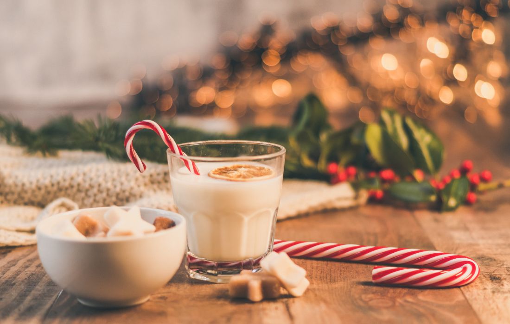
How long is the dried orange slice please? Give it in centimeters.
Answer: 4.3 centimeters
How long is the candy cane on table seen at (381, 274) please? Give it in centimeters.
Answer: 20.5 centimeters
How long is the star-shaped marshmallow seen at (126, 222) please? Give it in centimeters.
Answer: 3.2 centimeters
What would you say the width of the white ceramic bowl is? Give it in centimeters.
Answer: 8.4 centimeters
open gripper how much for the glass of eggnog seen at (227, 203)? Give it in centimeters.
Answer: 7.0 centimeters
